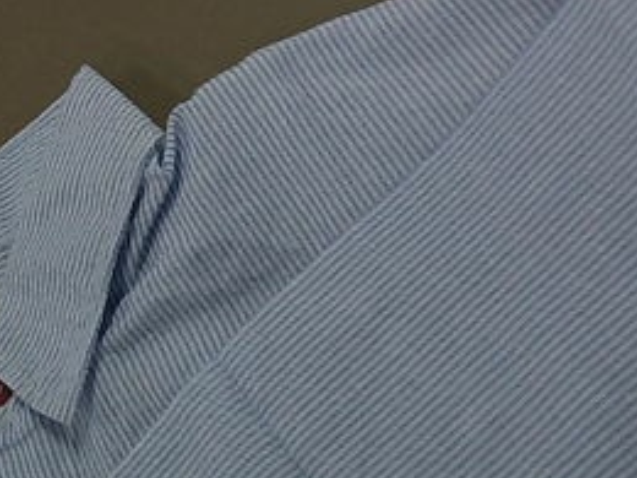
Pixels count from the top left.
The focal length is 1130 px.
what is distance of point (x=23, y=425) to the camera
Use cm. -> Roughly 36.2 centimeters.
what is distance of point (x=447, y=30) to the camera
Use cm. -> Roughly 35.1 centimeters.
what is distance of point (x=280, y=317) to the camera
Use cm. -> Roughly 34.1 centimeters.
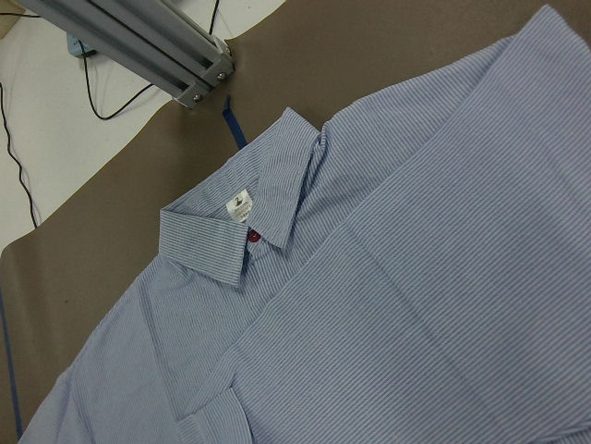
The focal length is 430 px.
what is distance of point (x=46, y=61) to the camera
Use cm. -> Roughly 80.3 centimeters.
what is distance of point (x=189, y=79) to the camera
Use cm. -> Roughly 39.8 centimeters.
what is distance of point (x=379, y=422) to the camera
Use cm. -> Roughly 28.9 centimeters.
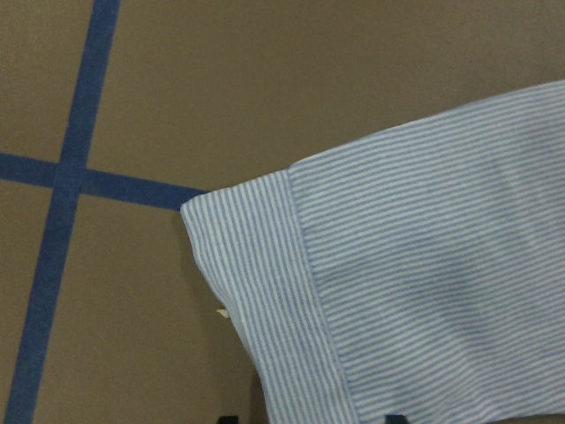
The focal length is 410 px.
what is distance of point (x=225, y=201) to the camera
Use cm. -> Roughly 15.7 centimeters.
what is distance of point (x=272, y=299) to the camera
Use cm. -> Roughly 15.5 centimeters.
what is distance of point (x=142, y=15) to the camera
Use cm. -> Roughly 16.0 centimeters.
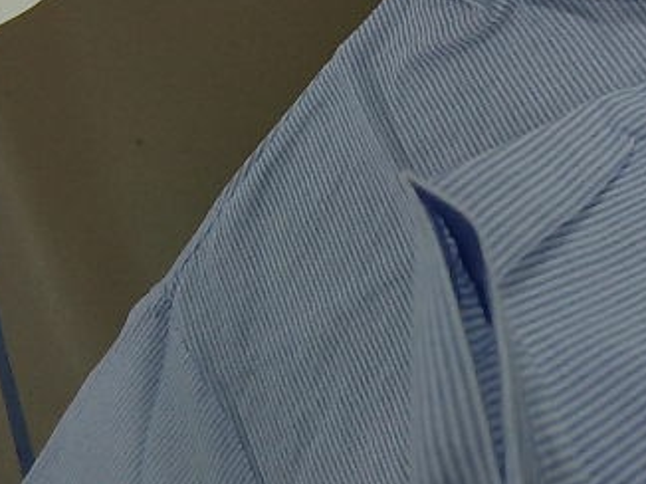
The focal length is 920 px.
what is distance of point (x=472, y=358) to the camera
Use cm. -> Roughly 20.4 centimeters.
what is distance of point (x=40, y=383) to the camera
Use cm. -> Roughly 45.0 centimeters.
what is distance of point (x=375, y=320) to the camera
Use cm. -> Roughly 35.0 centimeters.
